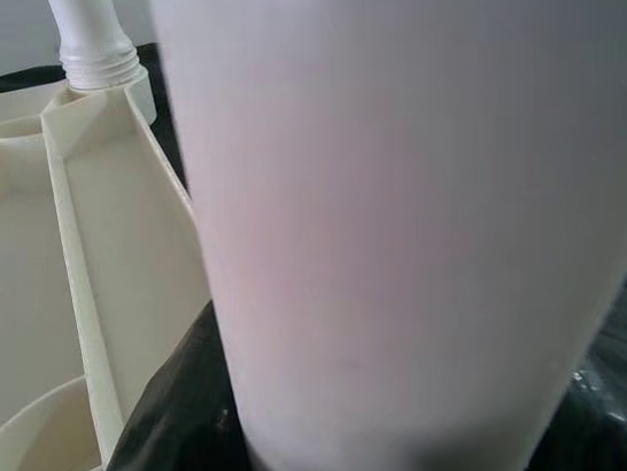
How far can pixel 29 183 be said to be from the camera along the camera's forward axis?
254 millimetres

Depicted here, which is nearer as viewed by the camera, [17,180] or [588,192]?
[588,192]

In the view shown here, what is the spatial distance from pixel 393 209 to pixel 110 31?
0.311m

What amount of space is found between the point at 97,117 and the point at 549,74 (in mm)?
287

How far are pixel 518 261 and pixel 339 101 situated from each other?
0.080 ft

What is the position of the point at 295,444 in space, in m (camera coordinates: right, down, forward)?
(-0.002, 0.025, 0.055)

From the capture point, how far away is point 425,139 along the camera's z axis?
0.138 ft

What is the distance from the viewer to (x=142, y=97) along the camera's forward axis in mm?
311

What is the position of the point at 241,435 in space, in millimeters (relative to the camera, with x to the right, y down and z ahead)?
(-10, 27, 62)

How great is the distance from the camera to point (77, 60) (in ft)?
0.925

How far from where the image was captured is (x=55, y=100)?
0.933 ft

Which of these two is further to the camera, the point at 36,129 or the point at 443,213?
the point at 36,129

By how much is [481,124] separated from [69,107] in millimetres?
291

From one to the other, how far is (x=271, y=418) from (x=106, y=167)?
233 mm

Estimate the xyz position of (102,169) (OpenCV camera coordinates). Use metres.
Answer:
(-0.113, -0.036, 0.252)

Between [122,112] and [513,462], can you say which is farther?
[122,112]

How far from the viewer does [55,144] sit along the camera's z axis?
263 millimetres

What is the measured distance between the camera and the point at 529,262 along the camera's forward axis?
4.8 centimetres

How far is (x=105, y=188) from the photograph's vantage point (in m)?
0.234

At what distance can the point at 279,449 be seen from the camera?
57 millimetres
